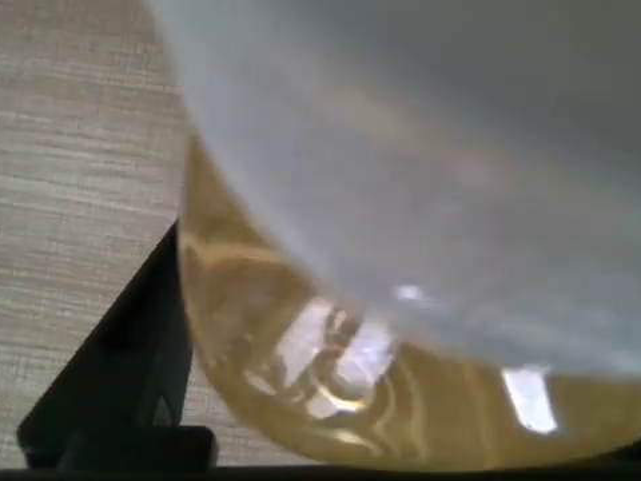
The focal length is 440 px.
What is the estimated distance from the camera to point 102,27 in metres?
0.194

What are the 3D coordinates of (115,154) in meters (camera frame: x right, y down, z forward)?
(-0.089, -0.038, 0.188)

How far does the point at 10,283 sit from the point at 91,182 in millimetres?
53

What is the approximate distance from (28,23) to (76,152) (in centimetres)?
6.6

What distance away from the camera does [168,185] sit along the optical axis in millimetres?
187

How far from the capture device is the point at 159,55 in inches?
7.67

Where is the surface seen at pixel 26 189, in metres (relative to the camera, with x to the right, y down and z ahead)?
(-0.126, -0.022, 0.183)

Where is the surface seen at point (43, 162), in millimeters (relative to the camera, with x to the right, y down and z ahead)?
(-120, -34, 185)

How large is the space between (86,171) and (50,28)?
70 mm

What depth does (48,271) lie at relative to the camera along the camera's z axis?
0.179 metres

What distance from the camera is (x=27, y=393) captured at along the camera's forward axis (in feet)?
0.566

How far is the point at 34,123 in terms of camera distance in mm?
187

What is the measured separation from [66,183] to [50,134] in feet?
0.078

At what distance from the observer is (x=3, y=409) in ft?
0.563

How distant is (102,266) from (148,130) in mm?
62

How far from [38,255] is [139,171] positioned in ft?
0.179

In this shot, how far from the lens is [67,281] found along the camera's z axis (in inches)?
7.06

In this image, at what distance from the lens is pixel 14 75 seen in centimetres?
18.9
